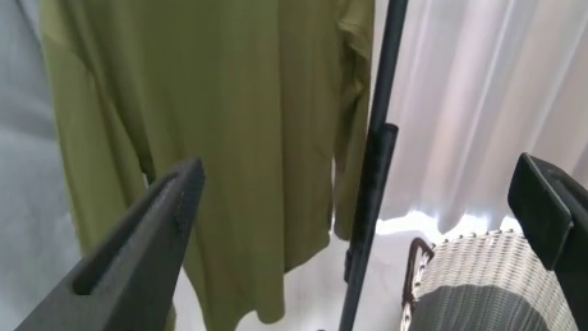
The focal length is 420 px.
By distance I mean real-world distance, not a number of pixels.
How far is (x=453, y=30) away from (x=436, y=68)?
0.374 ft

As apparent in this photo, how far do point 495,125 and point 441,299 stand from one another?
0.641m

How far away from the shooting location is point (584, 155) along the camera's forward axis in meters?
1.299

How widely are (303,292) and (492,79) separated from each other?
82.4 centimetres

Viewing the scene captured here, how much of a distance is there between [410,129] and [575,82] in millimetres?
495

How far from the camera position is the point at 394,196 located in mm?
1454

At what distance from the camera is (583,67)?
112.1 cm

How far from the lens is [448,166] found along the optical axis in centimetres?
135.3

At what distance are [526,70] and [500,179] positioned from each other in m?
0.395

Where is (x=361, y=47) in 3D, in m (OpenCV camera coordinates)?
(0.094, -0.163, 0.572)

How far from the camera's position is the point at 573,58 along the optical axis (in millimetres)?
1103

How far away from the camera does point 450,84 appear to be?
1184 mm

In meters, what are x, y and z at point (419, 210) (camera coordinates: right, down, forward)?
(0.468, 0.166, 1.496)

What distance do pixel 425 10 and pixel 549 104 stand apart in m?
0.492

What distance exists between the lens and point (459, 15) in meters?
1.073

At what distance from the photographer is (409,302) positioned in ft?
2.082

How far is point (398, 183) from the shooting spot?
4.674ft

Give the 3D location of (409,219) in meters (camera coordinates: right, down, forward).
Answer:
(0.427, 0.197, 1.488)
